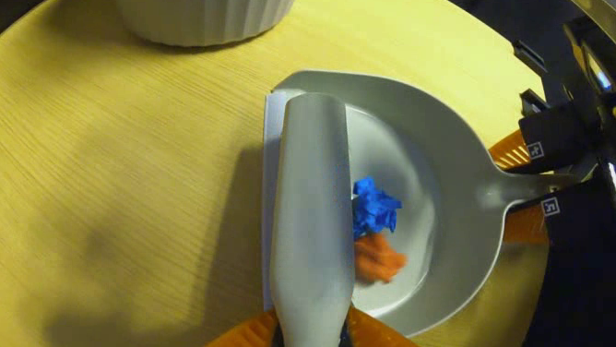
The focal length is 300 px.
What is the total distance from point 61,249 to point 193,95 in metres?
0.165

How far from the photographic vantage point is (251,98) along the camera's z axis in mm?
219

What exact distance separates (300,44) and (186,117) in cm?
13.4

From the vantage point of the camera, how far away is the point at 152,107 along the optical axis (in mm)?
195

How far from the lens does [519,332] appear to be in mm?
202

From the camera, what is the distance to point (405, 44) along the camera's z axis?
0.932 ft

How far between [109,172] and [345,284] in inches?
6.83

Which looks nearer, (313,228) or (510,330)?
(313,228)

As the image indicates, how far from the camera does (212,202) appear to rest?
0.185 m

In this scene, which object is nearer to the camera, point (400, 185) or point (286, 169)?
point (286, 169)

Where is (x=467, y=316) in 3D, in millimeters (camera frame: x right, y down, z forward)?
(135, 137, 197)

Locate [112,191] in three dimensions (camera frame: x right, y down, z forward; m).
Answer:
(-0.134, 0.014, 0.170)

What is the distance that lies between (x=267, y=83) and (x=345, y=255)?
0.169 meters

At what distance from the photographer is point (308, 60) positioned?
0.816ft

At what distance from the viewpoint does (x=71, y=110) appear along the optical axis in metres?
0.175

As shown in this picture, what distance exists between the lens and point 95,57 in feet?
0.632

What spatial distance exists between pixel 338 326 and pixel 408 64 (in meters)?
0.274

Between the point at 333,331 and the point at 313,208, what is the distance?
60 millimetres

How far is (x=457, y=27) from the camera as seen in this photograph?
12.48 inches

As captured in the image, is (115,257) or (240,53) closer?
(115,257)

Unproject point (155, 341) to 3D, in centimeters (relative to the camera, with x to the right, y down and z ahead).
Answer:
(-10.1, 12.5, 14.6)
